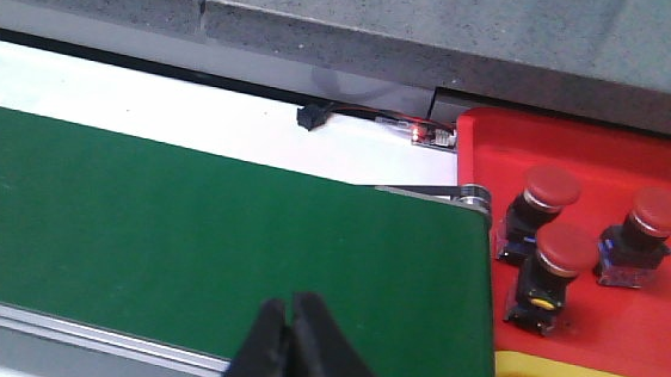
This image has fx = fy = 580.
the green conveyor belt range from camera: 35.0cm
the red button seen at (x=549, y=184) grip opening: 3.6cm
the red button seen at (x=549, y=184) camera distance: 40.7cm
